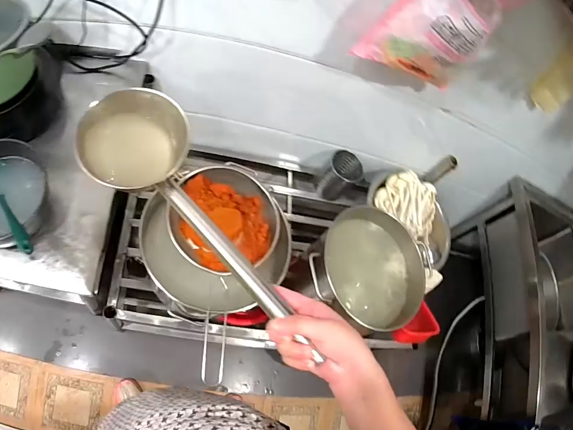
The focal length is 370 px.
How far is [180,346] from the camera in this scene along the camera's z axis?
132.0 centimetres

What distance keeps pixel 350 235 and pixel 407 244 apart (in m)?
0.177

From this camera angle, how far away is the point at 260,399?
134.7 centimetres

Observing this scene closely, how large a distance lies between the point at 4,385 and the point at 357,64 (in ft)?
5.216

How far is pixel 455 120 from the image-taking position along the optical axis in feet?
3.527

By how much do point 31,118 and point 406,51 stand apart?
795 millimetres

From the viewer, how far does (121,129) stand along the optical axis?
1.510ft

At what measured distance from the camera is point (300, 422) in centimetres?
138.1

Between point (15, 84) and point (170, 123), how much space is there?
1.341ft

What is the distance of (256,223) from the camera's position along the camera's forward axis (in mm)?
922

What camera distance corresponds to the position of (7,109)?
1.852 feet

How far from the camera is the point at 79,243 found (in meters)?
0.604

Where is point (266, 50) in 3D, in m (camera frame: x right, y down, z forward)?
(-0.030, -0.405, 0.849)

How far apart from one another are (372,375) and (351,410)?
0.046 m

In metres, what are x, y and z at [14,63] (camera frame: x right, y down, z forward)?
(-0.535, -0.335, 0.558)

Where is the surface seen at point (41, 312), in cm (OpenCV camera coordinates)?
(-92.2, 37.9, 113.8)

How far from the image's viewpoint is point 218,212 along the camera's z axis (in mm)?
853
